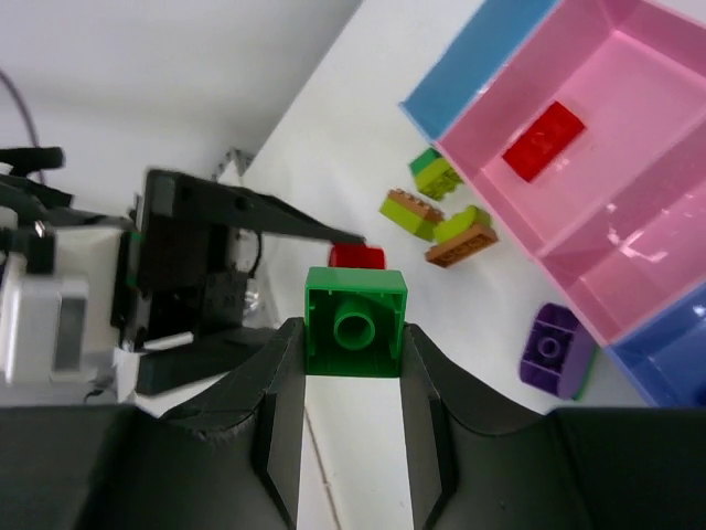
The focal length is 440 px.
Which is nearest the camera out of the green brick at pixel x=355, y=310 and the surface at x=637, y=91? green brick at pixel x=355, y=310
What's nearer the camera in this picture, the surface at x=603, y=506 or the surface at x=107, y=84? surface at x=603, y=506
Estimate how far from the lens the surface at x=238, y=369 is. I need it in m. Leave out the unit. 0.099
Looking at this photo, what's the depth of the surface at x=404, y=70? I need it in m. Leave out the unit. 0.554
Please report the distance between the lens and the surface at x=368, y=177. I need it in m. Leave out the unit. 0.556
